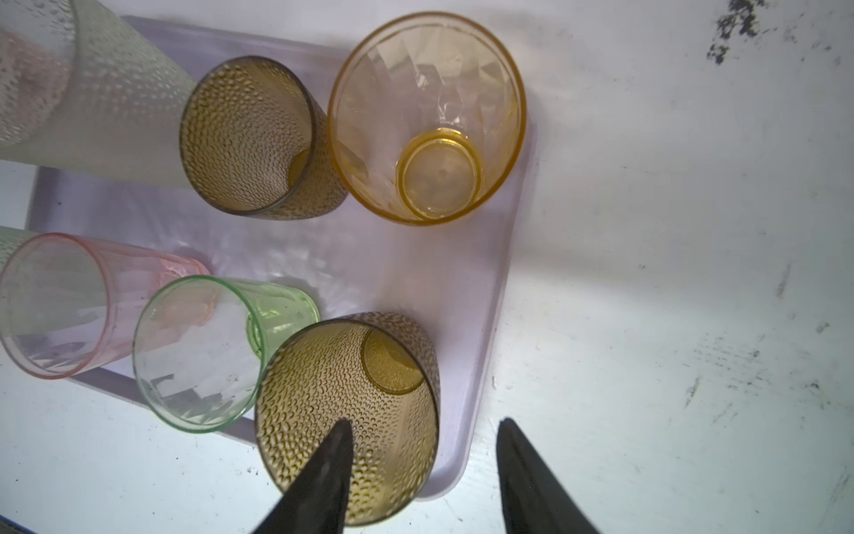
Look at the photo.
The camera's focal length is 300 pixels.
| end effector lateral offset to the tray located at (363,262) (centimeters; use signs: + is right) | -4.3 |
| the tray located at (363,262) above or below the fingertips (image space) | above |
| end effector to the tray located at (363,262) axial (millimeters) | 135 |
